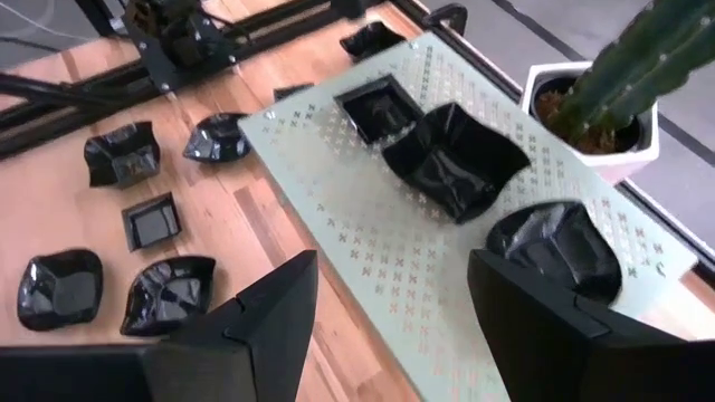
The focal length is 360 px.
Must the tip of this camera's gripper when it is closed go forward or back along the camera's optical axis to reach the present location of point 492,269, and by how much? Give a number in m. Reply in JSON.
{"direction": "back", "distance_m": 0.020}

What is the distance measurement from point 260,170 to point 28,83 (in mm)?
304

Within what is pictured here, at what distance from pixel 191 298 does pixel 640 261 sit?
41.3 cm

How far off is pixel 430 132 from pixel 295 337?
9.70 inches

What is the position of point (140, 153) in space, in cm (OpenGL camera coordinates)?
(-29.3, 6.2, -47.0)

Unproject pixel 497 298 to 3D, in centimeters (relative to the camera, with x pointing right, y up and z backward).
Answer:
(3.2, -2.3, -8.7)

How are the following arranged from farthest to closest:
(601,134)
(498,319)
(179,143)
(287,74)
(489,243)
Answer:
1. (287,74)
2. (179,143)
3. (601,134)
4. (489,243)
5. (498,319)

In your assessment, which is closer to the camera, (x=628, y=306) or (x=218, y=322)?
(x=218, y=322)

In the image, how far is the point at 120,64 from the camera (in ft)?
1.896

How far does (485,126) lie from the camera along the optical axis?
0.926 ft

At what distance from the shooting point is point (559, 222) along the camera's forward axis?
25.8 cm

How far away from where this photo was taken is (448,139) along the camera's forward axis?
30.2 centimetres

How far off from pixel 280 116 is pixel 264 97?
237mm

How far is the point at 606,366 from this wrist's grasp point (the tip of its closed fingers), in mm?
61

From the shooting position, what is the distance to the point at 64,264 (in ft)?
1.315

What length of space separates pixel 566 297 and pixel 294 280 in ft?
0.189

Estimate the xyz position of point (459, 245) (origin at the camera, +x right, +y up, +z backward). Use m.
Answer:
(0.073, -0.033, -0.275)

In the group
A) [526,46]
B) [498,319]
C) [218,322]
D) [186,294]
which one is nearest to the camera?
[218,322]

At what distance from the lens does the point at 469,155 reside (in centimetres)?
29.6

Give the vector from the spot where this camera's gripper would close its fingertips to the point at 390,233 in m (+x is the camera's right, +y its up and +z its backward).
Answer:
(0.010, -0.007, -0.171)

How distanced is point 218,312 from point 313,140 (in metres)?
0.267

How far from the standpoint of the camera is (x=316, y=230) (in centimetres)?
28.1

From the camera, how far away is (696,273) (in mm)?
418

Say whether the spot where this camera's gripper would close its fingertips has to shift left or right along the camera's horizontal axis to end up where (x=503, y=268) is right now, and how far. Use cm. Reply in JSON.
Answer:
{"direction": "right", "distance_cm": 2.4}

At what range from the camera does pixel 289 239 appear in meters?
0.438

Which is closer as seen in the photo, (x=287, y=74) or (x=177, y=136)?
(x=177, y=136)

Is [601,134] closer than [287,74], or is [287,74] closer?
[601,134]
